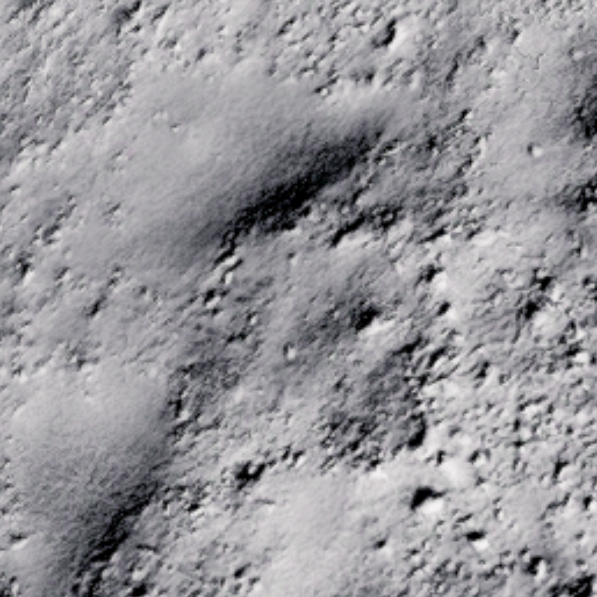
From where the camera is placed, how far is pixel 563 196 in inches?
123

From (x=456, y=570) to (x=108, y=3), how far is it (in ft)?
12.8

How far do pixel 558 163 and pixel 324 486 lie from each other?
1.60 metres

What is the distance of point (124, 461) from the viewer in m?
3.46

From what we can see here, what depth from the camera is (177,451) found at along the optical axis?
3371 millimetres

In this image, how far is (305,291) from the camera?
341cm

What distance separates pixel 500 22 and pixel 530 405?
1.78m

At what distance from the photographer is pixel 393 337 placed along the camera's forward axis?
318 cm

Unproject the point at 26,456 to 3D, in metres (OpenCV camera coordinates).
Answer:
(-1.33, 0.75, 3.67)

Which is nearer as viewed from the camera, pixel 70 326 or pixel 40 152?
pixel 70 326

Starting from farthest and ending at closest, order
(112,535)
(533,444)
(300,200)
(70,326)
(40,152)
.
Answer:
(40,152), (70,326), (300,200), (112,535), (533,444)

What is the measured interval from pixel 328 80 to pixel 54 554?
2.59 metres

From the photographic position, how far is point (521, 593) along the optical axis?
2767 mm

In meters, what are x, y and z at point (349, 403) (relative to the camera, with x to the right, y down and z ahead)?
(0.18, 0.38, 3.16)

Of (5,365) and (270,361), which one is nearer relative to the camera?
(270,361)

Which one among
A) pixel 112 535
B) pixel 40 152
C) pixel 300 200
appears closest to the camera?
pixel 112 535

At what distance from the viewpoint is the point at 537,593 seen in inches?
108

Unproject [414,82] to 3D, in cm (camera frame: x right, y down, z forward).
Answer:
(56, -106, 359)

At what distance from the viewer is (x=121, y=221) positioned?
13.1 ft

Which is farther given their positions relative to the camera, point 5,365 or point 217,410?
point 5,365

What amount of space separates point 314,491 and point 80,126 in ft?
8.71

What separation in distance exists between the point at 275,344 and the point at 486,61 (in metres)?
1.63

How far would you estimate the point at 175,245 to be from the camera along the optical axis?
3.80 meters
